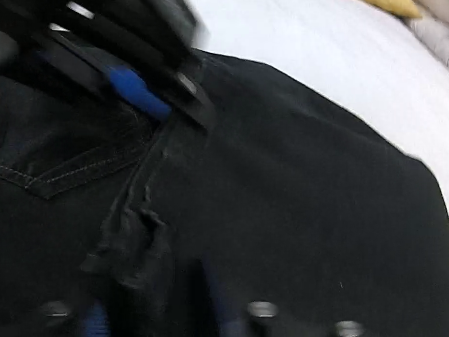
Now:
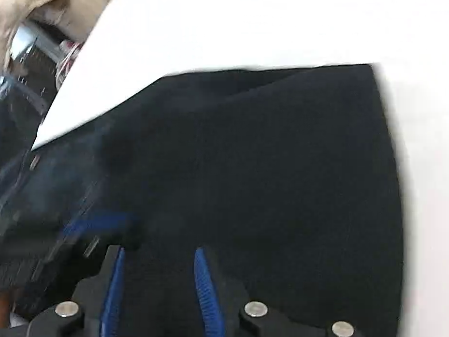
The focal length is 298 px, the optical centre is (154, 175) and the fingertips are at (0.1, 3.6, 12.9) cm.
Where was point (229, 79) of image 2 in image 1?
[330, 109]
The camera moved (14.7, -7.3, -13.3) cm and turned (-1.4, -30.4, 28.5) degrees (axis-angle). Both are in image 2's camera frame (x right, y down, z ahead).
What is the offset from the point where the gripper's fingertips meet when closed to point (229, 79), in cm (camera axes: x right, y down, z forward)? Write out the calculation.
Match in image 1: (330, 109)
Lens distortion: too large to triangulate
Depth ≈ 25.0 cm
Right of the camera ≈ 6.7 cm
Down from the camera ≈ -8.6 cm
From the fingertips = (right, down, depth) - fingertips = (6.7, -8.6, 25.0) - (0.1, 3.6, 12.9) = (6.6, -12.2, 12.1) cm
Would the fingertips close on that exact spot? no
